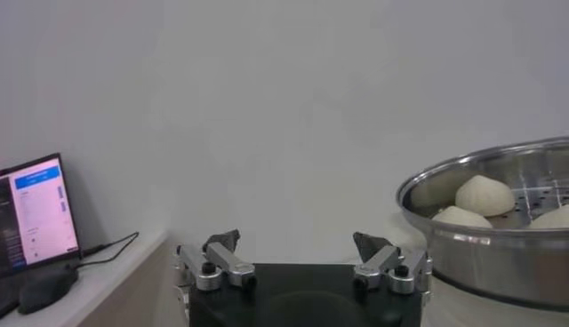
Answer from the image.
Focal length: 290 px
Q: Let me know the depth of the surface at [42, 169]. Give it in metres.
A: 0.67 metres
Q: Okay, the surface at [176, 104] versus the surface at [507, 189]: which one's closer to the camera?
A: the surface at [507, 189]
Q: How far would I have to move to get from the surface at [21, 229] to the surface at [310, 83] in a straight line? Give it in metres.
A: 0.74 metres
